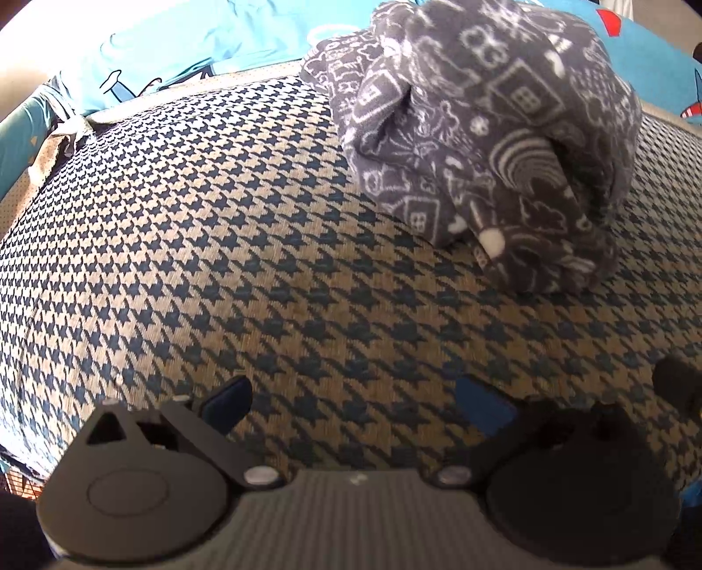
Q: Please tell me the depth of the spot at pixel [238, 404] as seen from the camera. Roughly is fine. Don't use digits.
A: One hundred eighteen millimetres
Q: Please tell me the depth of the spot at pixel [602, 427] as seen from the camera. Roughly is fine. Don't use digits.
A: Sixty-eight millimetres
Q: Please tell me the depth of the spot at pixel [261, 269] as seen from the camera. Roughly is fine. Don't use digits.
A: One hundred ninety-one millimetres
